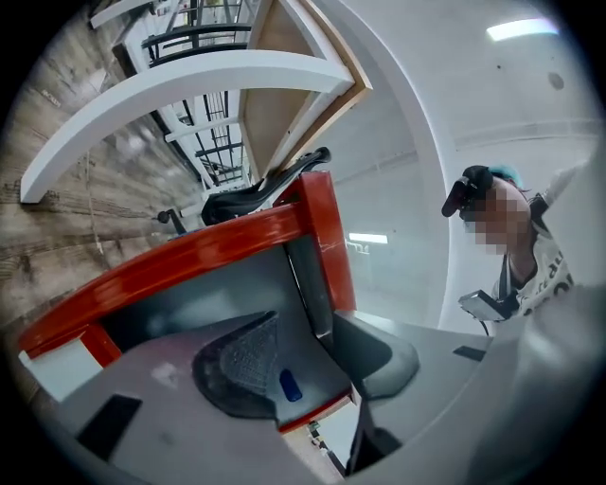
> I want to know how far the surface at x=400, y=298 is from the surface at x=405, y=134. Answer in meters.
3.48 m
> How far is the surface at x=413, y=291 from where the picture was taken, in meters?
2.76 m
> what depth is the surface at x=400, y=298 at
Answer in meters.
2.93 m
> Work out how far the surface at x=412, y=309 is from the surface at x=177, y=192. Answer in meters.
4.20 m
> depth check: the surface at x=187, y=214 vs the surface at x=405, y=134, which is farther
The surface at x=405, y=134
> Tell me which of the surface at x=372, y=280 and the surface at x=412, y=309 is more distant from the lens.
The surface at x=372, y=280
> Give me the depth of the surface at x=177, y=192. Answer in meters.
0.96 m
